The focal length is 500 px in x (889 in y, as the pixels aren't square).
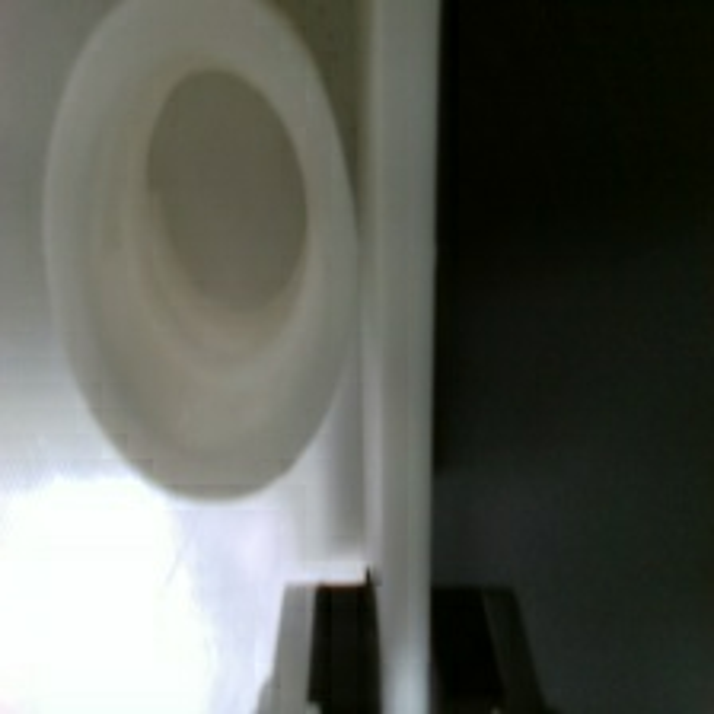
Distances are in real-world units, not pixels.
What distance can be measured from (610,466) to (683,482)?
0.056 ft

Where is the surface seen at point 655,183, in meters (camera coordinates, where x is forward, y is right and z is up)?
(0.093, 0.054, 0.017)

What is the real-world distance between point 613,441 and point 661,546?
0.020m

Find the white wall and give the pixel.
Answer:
[400,320]

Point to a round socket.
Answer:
(208, 272)

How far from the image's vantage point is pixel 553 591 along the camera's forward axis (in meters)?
0.110

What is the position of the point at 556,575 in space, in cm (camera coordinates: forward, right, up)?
(10.9, 4.2, -2.7)

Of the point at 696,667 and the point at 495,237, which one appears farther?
the point at 696,667

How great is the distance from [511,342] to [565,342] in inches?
0.42

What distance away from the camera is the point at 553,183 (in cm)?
9.1

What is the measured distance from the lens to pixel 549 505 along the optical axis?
0.346 feet

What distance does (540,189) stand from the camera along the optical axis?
9.1 cm

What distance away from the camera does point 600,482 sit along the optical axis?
0.346ft

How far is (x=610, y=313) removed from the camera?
9.8 centimetres

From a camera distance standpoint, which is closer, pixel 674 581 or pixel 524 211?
pixel 524 211

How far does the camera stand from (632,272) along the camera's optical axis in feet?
0.315

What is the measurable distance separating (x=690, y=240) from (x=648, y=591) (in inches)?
1.77

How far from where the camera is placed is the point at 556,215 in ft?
0.303
